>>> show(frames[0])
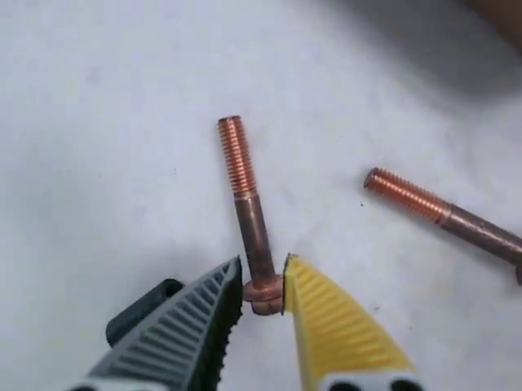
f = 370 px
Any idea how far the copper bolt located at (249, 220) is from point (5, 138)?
0.092 m
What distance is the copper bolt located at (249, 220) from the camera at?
0.127 m
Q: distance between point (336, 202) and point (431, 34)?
0.060 m
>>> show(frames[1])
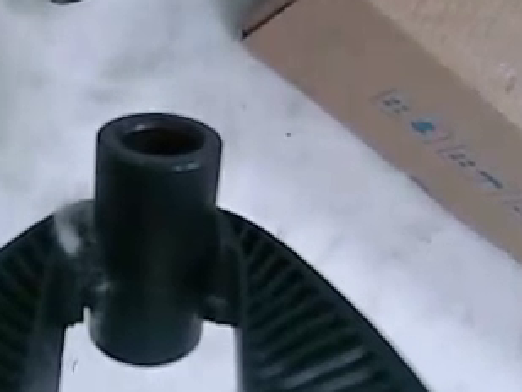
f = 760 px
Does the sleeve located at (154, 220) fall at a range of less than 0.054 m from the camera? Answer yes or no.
No
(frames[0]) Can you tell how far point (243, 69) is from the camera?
0.119 m
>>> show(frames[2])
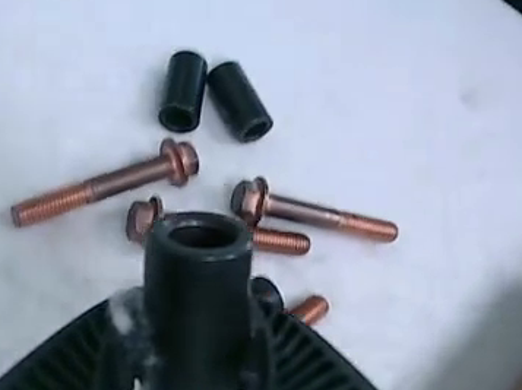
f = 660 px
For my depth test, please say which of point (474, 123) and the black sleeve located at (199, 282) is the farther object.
Point (474, 123)
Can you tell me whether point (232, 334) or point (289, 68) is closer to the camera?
Point (232, 334)
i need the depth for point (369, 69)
0.353 m
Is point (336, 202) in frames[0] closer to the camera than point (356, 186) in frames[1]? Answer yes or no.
Yes
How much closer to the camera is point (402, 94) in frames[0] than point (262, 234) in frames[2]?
0.137 m
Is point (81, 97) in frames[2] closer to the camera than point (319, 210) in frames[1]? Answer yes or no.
No
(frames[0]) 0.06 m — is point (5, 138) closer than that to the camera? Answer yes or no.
No
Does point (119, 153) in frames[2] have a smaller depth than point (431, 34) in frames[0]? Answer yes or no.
No
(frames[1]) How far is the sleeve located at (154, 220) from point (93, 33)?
0.091 m
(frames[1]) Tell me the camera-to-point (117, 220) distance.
0.114 m
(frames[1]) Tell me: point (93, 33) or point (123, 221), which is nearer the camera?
Point (123, 221)
